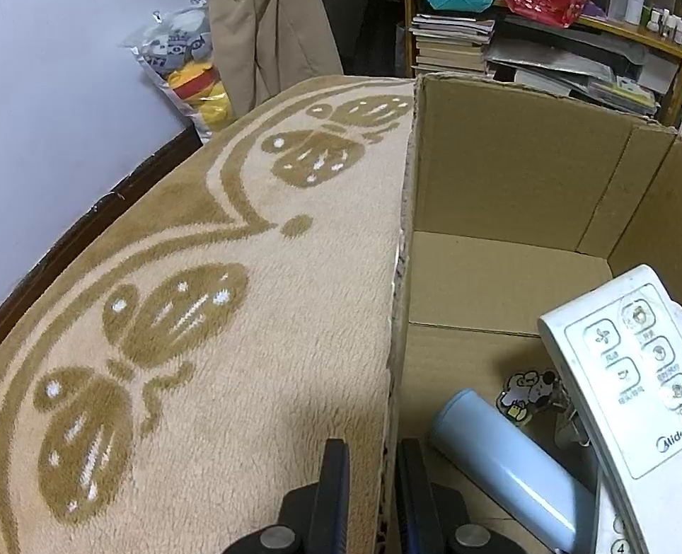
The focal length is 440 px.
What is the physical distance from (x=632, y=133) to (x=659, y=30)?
3.097 feet

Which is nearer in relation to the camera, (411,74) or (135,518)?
(135,518)

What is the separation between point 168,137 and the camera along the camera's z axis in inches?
45.10

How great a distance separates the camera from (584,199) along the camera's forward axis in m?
0.22

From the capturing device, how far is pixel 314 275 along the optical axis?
0.913ft

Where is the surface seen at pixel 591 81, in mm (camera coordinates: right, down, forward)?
(584, -498, 854)

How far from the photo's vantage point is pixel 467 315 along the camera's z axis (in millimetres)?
227

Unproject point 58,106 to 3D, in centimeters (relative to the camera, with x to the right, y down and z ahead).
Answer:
(-66.2, -42.6, 81.7)

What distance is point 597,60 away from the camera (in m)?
0.84

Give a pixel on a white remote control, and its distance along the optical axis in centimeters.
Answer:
[644, 406], 10.8 centimeters

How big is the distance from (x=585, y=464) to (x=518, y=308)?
0.315ft

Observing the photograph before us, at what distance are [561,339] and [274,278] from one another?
19.3 centimetres

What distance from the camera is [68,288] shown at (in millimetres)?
306

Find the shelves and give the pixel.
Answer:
[574, 20]

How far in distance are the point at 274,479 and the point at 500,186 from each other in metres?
0.19

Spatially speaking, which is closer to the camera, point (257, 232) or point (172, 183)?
point (257, 232)

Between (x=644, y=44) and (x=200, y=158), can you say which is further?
(x=644, y=44)

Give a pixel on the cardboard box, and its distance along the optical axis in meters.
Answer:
(517, 176), 0.221 meters

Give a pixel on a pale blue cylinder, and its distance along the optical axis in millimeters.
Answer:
(510, 477), 149 millimeters

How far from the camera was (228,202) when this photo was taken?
34.8 cm

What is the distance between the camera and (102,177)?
3.306ft

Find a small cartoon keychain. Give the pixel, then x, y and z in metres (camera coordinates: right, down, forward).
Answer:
(526,390), at (0.090, 0.053, 0.194)
